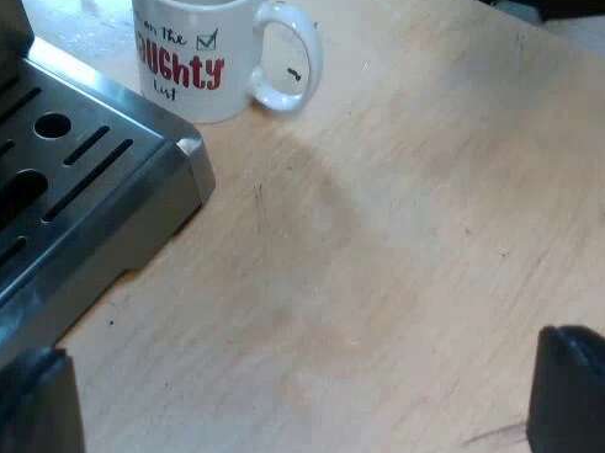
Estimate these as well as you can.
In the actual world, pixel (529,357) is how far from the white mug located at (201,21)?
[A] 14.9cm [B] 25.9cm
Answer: [B] 25.9cm
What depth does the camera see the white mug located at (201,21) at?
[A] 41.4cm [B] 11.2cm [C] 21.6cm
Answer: [A] 41.4cm
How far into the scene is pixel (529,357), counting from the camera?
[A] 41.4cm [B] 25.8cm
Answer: [A] 41.4cm
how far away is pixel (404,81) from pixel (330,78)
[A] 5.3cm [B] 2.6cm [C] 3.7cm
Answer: [A] 5.3cm
